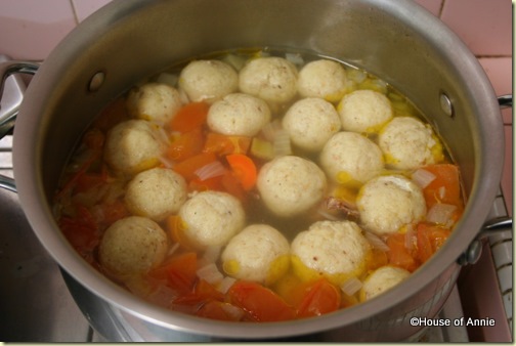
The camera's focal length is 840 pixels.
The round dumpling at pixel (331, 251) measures 1.7 inches across.
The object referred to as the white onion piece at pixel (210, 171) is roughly 0.7 inches long.
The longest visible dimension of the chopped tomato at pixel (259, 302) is 1.5 inches.
